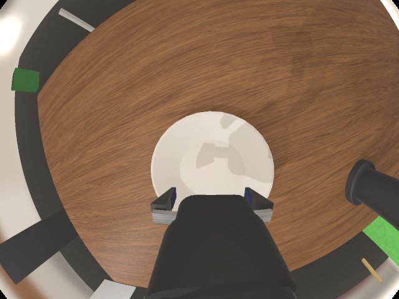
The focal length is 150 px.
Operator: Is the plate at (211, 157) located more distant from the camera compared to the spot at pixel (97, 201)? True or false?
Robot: False.
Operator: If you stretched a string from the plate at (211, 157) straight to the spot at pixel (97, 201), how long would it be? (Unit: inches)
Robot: That's roughly 10.3 in.
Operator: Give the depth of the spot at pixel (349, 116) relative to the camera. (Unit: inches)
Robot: The camera is 6.5 in from the spot at pixel (349, 116).
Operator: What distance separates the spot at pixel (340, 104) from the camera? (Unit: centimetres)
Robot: 16.6 cm from the camera.
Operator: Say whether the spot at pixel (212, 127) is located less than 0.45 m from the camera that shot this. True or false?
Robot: True.
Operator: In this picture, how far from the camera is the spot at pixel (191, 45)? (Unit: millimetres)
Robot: About 190 mm from the camera.
